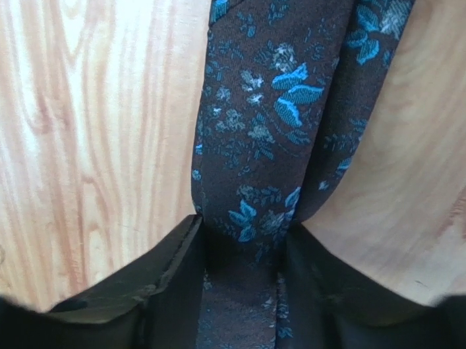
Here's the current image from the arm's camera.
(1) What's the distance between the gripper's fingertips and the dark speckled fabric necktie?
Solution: Approximately 0.080 m
